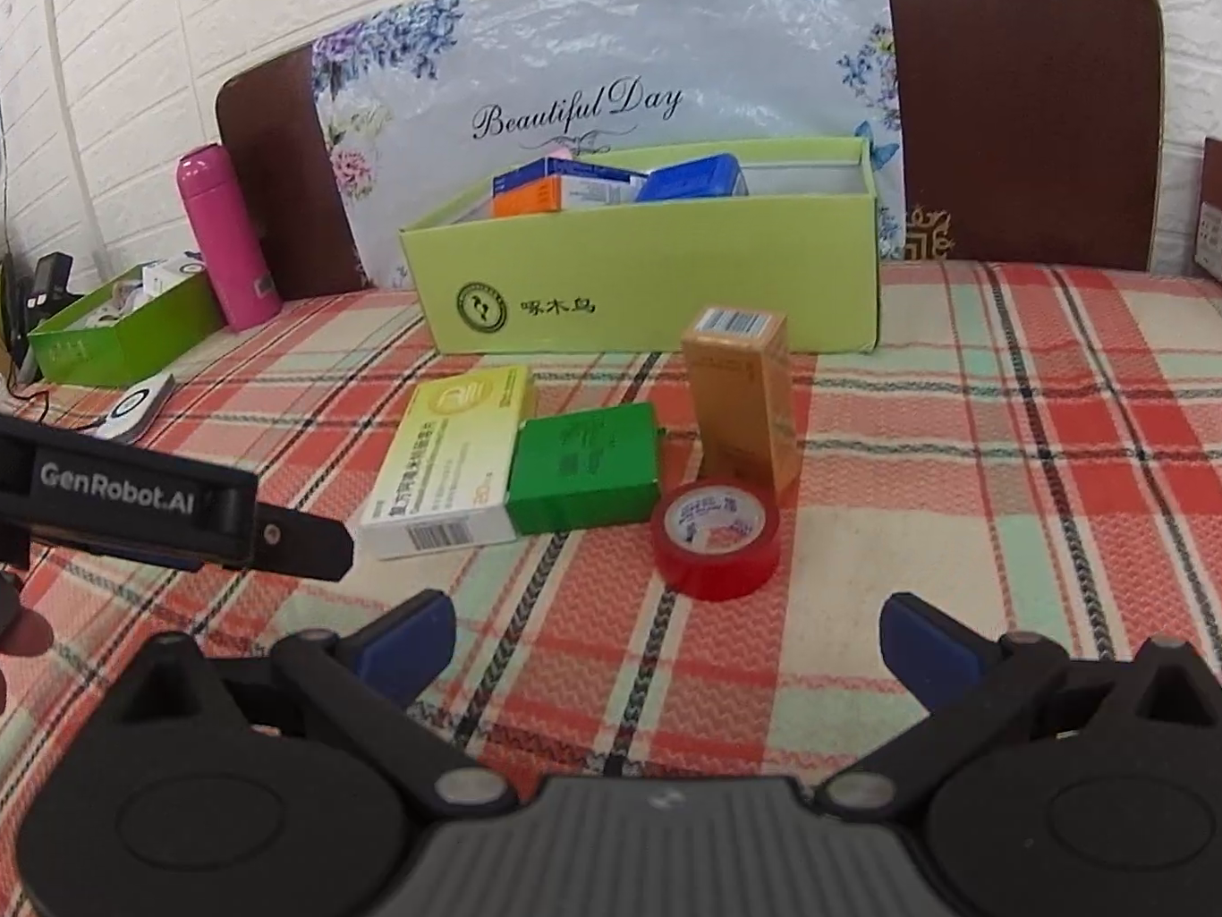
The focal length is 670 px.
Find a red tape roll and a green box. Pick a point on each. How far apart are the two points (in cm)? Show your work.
Red tape roll: pixel (715, 534), depth ~ 22.6 cm
Green box: pixel (585, 470), depth ~ 26.2 cm
Gap in the image plane ~ 5.3 cm
Depth gap = 26.2 - 22.6 = 3.6 cm
Total distance = sqrt(gap in the image plane**2 + depth gap**2) = sqrt(5.3**2 + 3.6**2) = 6.4 cm
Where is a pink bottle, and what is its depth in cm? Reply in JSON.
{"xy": [238, 272], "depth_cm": 54.7}
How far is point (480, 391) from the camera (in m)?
0.326
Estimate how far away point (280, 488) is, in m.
0.318
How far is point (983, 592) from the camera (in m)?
0.208
